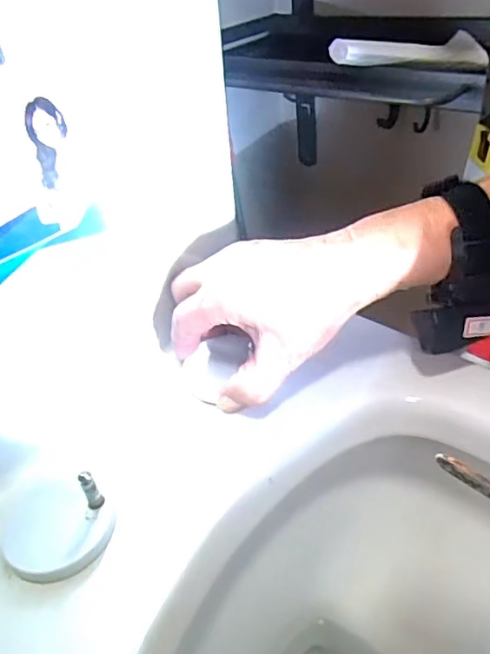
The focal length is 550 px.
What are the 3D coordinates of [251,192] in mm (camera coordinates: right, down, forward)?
(9, -186, 755)

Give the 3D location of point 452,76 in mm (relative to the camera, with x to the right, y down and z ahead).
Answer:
(168, -203, 441)

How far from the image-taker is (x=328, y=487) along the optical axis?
1.435 ft

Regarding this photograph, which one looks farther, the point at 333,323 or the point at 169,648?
the point at 333,323

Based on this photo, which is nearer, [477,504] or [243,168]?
[477,504]

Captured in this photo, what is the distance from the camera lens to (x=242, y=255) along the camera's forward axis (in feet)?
1.188

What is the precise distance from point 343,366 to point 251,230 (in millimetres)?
432

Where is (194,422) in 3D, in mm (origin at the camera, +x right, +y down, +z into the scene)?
(-34, 64, 367)

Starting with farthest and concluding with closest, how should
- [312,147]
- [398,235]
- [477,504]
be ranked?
[312,147] → [477,504] → [398,235]

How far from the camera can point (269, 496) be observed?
33.2 centimetres

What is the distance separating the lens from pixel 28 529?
302 millimetres

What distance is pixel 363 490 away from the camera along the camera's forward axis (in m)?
0.437

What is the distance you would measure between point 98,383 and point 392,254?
0.219 meters

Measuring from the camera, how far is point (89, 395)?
15.17 inches

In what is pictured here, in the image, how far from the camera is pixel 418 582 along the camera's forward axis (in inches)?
16.48

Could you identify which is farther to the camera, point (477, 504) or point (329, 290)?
point (477, 504)

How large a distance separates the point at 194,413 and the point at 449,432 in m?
0.168

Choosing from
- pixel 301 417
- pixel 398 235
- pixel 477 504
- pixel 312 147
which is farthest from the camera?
pixel 312 147

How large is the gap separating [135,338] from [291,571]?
221 mm

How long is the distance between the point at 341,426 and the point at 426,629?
0.182m

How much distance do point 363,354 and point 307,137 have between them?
38.9 centimetres

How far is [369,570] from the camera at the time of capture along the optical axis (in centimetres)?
42.9

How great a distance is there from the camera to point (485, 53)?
0.502m
